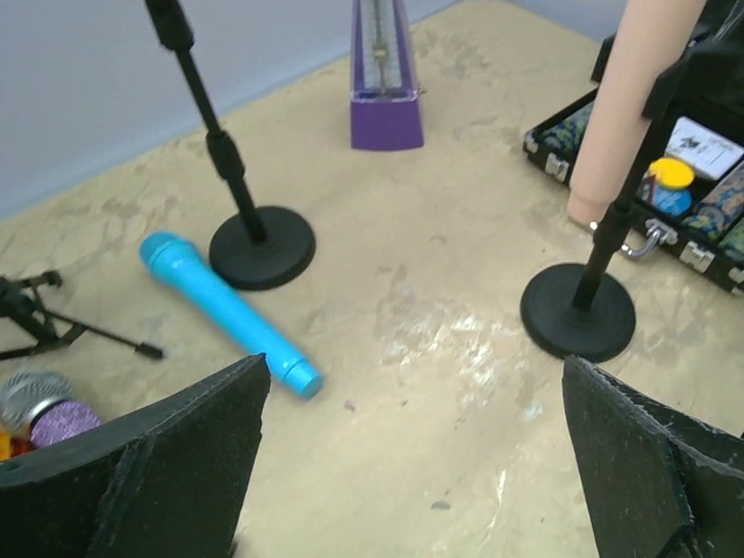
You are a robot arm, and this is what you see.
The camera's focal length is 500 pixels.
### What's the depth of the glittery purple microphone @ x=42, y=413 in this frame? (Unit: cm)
38.4 centimetres

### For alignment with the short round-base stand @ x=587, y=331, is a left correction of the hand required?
no

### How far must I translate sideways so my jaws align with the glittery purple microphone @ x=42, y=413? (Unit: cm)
30.3 centimetres left

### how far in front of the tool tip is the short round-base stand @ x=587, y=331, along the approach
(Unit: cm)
19.4 centimetres

